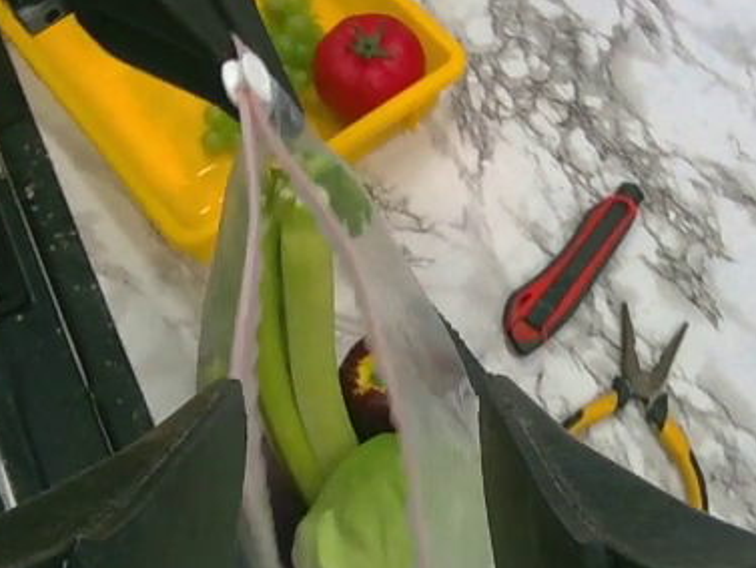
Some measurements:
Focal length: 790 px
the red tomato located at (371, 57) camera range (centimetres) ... 54.7
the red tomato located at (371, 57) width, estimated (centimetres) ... 7.8
